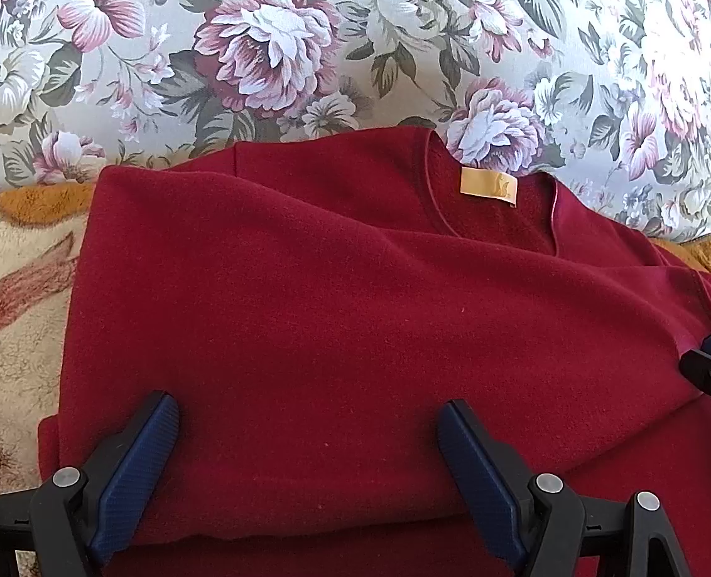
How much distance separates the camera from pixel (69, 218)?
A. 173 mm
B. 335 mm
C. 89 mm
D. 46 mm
A. 173 mm
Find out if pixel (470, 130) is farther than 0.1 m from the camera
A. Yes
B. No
A. Yes
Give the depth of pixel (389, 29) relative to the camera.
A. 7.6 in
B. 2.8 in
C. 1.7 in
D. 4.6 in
A. 7.6 in
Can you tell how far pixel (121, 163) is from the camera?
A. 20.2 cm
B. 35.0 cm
A. 20.2 cm
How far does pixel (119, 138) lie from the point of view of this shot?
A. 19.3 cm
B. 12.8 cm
A. 19.3 cm
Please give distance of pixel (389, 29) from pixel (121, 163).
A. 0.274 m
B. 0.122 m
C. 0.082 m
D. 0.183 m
D. 0.183 m
